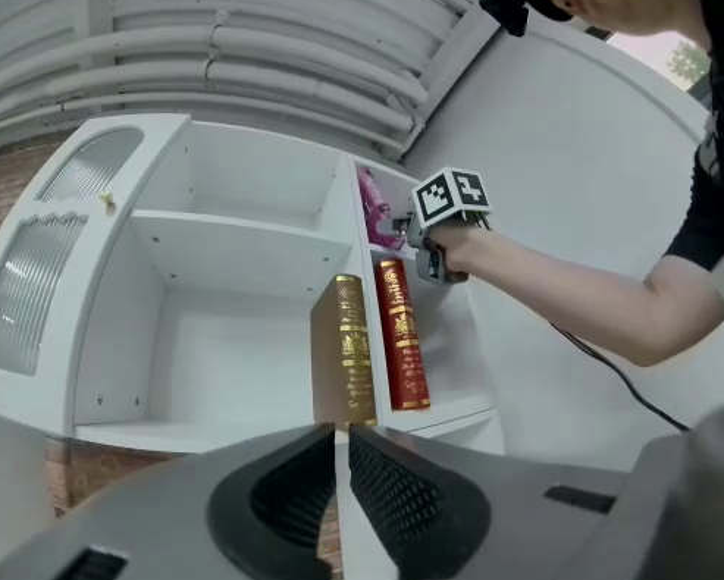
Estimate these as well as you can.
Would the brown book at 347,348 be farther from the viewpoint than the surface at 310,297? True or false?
False.
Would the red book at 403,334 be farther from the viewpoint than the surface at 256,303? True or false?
False.
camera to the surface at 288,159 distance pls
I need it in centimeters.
Depth: 53.5 centimeters.
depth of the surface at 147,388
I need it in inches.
Its depth is about 11.8 inches.
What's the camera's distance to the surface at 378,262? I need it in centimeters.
Depth: 43.6 centimeters.
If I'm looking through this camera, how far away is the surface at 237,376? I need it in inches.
Around 16.1 inches.
